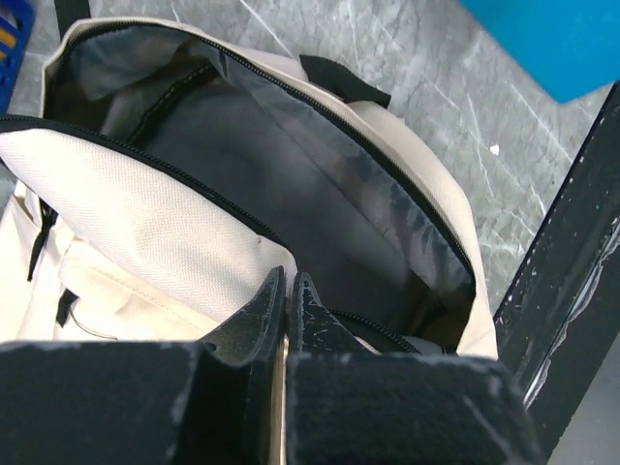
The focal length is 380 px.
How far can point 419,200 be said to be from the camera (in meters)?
0.22

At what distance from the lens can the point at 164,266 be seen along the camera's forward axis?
0.485 feet

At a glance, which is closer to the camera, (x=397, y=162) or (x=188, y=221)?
(x=188, y=221)

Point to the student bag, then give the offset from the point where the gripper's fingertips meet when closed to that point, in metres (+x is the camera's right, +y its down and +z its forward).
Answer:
[136,199], offset (-0.060, -0.031, -0.005)

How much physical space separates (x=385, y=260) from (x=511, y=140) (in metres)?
0.16

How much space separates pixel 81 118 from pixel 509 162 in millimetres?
342

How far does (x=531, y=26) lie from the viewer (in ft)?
0.59

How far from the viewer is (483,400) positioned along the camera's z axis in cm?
3.1

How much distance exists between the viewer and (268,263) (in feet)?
0.49

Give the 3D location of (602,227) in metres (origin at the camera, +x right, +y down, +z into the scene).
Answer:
(0.274, -0.007, 0.351)

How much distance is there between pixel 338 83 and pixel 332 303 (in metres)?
0.17

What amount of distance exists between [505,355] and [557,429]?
9.8 cm

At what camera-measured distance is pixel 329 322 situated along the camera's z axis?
3.65 inches

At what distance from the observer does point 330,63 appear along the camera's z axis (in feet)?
0.84

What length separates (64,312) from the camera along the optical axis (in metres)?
0.26

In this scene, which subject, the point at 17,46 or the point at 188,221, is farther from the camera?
the point at 17,46

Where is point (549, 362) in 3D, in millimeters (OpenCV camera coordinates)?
(233, 123, 362)
